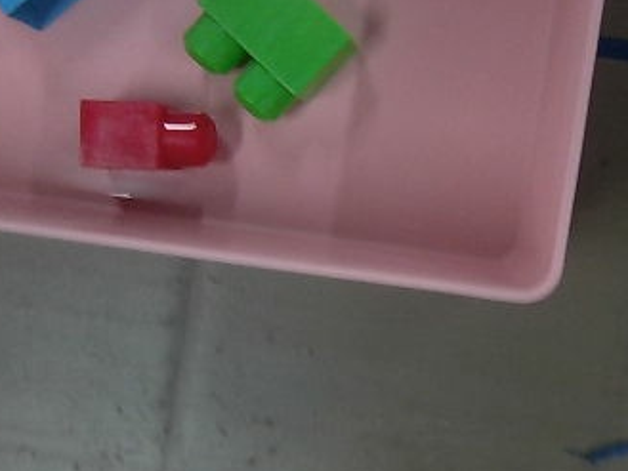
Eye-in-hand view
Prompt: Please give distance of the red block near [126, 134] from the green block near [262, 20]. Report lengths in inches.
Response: 3.2

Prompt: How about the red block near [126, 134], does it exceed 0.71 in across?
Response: Yes

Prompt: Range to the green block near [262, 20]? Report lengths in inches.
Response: 15.7

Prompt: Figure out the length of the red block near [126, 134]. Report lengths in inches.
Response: 2.4

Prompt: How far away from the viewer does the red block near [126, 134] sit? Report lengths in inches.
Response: 16.0

